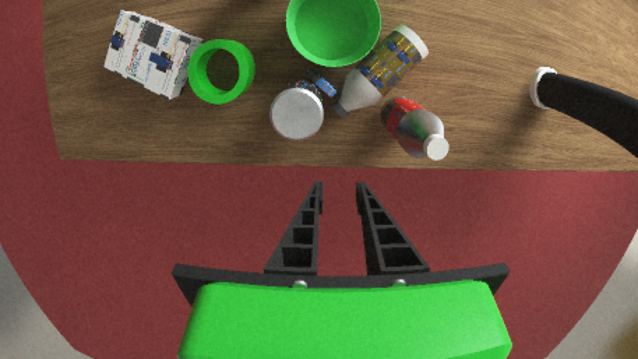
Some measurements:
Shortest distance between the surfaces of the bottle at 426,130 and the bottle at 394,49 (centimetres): 2.1
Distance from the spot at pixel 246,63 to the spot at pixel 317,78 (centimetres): 11.4
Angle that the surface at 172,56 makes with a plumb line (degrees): 90
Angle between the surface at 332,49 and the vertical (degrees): 90
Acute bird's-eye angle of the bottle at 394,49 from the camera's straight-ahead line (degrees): 45
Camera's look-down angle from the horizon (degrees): 64
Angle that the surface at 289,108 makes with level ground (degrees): 0
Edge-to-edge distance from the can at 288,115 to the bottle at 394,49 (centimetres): 1.4
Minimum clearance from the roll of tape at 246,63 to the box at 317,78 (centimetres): 8.6
